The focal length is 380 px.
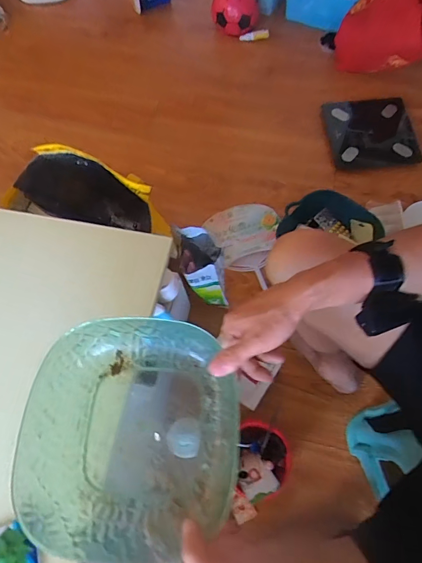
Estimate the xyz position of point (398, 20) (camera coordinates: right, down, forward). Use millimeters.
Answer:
(610, -846, 1198)

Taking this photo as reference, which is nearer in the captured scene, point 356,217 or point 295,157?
point 356,217

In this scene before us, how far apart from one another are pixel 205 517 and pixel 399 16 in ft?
4.843

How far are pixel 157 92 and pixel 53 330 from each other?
0.931 meters

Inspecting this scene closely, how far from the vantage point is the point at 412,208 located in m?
1.039

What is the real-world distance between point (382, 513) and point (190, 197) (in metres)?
0.833

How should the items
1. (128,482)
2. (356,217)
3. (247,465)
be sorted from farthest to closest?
(356,217) → (247,465) → (128,482)

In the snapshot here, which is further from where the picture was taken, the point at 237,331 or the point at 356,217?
the point at 356,217

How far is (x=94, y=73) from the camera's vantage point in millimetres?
1302

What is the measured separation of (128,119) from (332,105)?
65.2cm

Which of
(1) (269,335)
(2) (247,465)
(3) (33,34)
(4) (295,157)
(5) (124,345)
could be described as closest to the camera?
(1) (269,335)

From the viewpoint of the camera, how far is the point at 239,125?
1207 millimetres

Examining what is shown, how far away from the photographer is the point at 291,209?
3.191ft

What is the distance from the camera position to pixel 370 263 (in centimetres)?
42.0

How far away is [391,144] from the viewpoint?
1116 millimetres

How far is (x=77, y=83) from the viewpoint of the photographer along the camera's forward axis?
130.6 cm

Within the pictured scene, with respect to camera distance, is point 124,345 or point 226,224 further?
point 226,224

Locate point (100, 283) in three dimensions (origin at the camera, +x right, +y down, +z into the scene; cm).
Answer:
(-18.2, 0.3, 64.1)

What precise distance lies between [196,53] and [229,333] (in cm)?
120.1

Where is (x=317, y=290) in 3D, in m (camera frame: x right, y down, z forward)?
(0.113, 0.010, 0.406)

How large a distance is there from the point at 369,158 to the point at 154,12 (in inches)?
37.65

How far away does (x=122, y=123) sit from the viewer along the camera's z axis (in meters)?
1.230

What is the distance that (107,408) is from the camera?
1.580 feet
